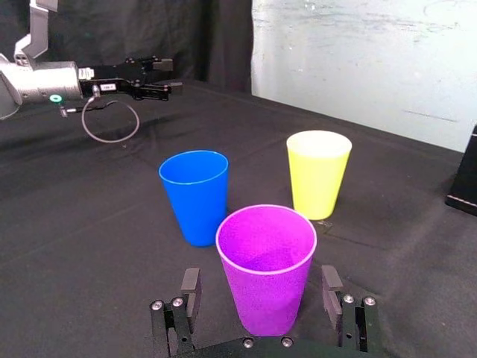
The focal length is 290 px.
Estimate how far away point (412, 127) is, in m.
0.712
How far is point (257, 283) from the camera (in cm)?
16.5
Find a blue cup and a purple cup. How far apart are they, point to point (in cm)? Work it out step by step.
Blue cup: at (194, 175), depth: about 30.6 cm
Purple cup: at (265, 242), depth: about 22.2 cm
Gap across the image: about 8.5 cm
Depth gap = 30.6 - 22.2 = 8.4 cm
Distance = sqrt(gap across the image^2 + depth gap^2) = sqrt(8.5^2 + 8.4^2) = 12.0 cm
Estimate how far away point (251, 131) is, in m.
0.541
